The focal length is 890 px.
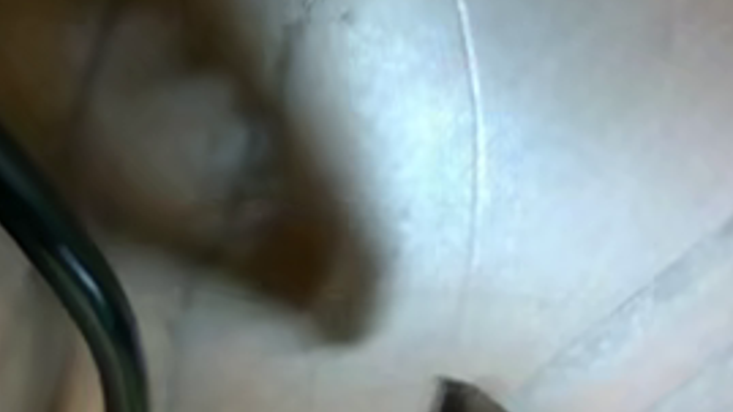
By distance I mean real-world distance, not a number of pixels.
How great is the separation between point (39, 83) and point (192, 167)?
1.7cm

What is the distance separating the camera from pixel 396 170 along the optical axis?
0.301 feet

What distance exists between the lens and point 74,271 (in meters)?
0.08

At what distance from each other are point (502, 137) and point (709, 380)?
0.206ft

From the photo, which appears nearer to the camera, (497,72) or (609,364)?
(497,72)

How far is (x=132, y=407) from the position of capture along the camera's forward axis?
0.10 meters

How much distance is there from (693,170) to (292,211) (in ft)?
0.15

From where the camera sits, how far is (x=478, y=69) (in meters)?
0.09

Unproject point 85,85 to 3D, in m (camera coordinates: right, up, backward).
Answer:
(-0.024, 0.010, -0.072)

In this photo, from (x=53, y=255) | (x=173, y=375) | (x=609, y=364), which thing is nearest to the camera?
(x=53, y=255)

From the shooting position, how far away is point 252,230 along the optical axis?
3.51 inches

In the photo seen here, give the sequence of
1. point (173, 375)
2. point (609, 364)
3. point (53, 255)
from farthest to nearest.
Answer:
point (609, 364) > point (173, 375) > point (53, 255)

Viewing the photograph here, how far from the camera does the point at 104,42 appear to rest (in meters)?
0.07

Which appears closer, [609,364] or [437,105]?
[437,105]

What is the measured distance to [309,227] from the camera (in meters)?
0.09

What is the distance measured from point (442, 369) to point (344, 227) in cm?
2.9

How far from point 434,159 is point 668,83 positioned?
0.03 metres

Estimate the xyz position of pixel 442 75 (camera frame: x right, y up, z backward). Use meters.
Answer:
(0.007, 0.012, -0.087)

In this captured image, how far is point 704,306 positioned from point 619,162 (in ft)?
0.11

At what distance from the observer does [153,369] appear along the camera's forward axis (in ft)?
0.32

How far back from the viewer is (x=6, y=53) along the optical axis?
0.07 meters

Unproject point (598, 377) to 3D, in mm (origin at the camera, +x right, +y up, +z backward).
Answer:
(29, -23, -128)
